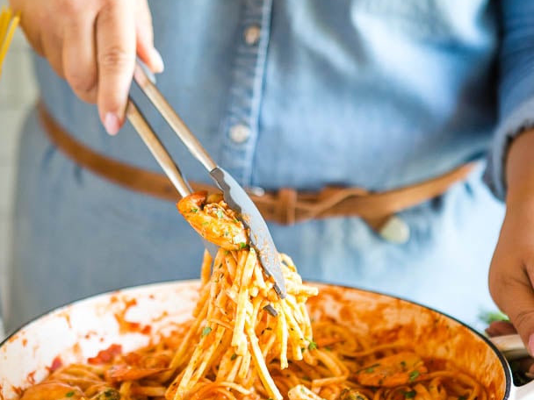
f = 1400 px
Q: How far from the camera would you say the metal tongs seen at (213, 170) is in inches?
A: About 31.0 inches
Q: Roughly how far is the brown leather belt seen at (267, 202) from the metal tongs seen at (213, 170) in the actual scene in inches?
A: About 12.0 inches
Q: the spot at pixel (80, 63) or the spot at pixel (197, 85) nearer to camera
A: The spot at pixel (80, 63)
